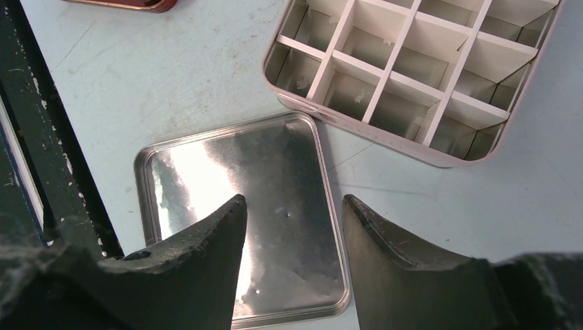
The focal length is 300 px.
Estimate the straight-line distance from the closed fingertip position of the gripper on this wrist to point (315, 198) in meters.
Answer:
0.13

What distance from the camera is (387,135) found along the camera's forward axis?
0.724ft

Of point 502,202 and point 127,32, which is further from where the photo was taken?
point 127,32

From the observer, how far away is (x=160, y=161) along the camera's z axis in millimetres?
301

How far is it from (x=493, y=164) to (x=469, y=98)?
0.252ft

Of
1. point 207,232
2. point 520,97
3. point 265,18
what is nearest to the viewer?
point 207,232

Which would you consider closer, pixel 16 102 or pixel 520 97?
pixel 520 97

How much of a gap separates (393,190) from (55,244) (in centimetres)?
35.3

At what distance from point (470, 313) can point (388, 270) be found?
3.0 centimetres

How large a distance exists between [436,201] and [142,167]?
28.5 centimetres

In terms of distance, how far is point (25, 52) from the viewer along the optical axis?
332mm

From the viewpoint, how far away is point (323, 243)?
273 millimetres

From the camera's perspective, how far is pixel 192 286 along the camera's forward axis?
7.2 cm

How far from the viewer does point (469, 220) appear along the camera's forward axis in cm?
25.6

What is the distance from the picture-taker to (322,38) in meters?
0.28

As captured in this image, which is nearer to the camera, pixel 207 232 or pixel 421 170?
pixel 207 232

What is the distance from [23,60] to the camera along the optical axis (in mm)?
330

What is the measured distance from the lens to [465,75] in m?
0.26

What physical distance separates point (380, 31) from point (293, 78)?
0.09m

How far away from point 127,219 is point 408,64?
31.6 centimetres

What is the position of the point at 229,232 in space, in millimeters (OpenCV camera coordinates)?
(-24, 25, 109)

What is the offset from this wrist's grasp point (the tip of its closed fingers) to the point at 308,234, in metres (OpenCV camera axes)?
(0.014, 0.046, 0.126)

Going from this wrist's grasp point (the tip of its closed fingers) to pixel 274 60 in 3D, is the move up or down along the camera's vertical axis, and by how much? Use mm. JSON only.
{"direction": "up", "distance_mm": 108}

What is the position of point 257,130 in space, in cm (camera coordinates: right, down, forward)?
(-3.6, -3.3, 28.7)

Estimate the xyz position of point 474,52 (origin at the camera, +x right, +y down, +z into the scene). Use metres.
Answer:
(0.142, -0.089, 0.231)

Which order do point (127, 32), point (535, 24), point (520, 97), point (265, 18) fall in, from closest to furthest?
point (520, 97) → point (535, 24) → point (265, 18) → point (127, 32)

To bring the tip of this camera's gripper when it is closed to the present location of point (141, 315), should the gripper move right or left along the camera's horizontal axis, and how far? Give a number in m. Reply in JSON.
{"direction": "left", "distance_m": 0.028}
